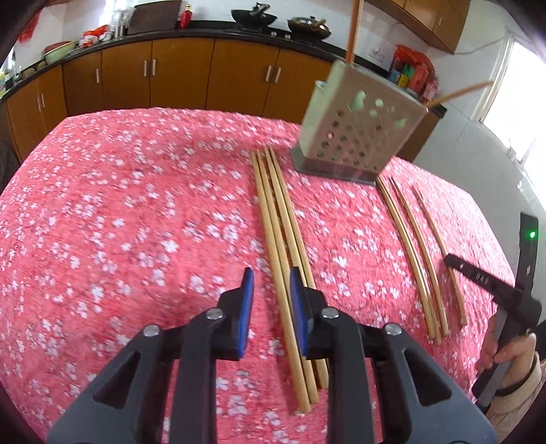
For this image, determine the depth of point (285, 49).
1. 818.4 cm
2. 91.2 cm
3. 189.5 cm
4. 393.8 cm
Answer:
2. 91.2 cm
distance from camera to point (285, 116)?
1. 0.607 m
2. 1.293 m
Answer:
2. 1.293 m
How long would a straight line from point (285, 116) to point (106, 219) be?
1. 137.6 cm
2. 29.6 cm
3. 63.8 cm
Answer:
1. 137.6 cm
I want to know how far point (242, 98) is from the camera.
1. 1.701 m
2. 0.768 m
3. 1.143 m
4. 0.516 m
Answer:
3. 1.143 m
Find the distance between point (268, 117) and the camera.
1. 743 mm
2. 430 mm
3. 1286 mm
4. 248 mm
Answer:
3. 1286 mm
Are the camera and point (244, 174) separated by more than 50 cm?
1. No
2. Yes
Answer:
1. No
